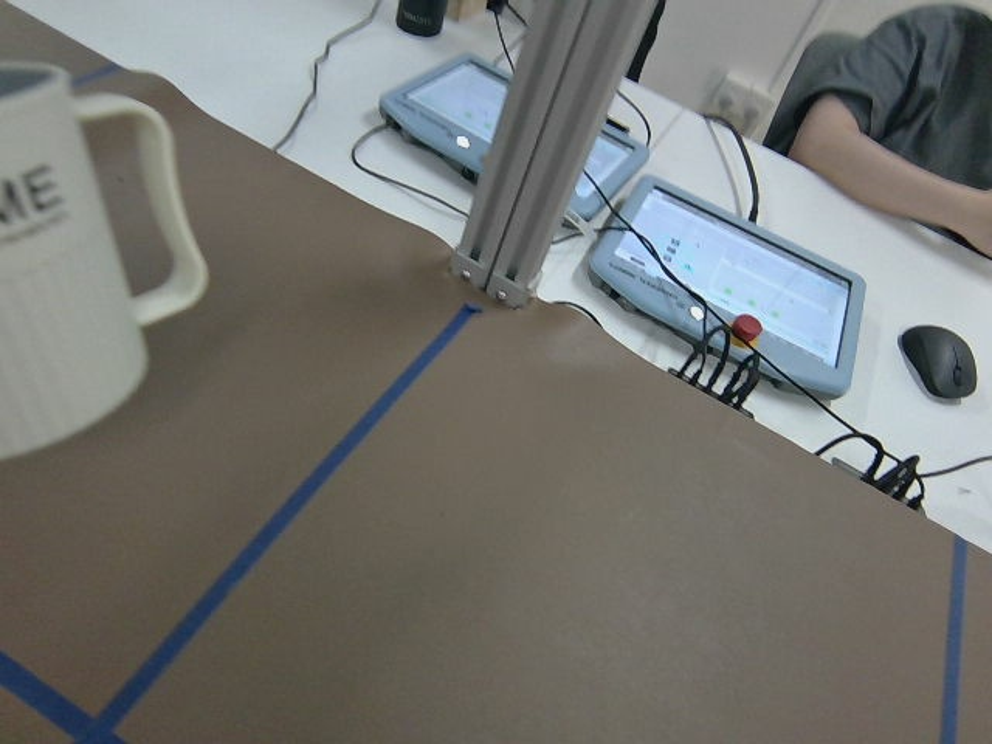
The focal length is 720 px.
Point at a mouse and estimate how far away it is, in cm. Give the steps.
Location: (936, 360)
Edges: (921, 326), (962, 399)
Apparent span = √((962 - 921)² + (399 - 326)²) = 84 px
Real span ≈ 9.6 cm
Depth = focal length · real span / apparent span = 720 · 9.6 / 84 = 82.3 cm
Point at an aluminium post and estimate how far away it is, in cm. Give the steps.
Location: (535, 155)
Edges: (498, 119), (588, 157)
Apparent span = √((588 - 498)² + (157 - 119)²) = 98 px
Real span ≈ 6.4 cm
Depth = focal length · real span / apparent span = 720 · 6.4 / 98 = 47.0 cm
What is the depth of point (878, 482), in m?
0.619
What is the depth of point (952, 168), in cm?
111.1
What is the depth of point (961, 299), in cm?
96.5
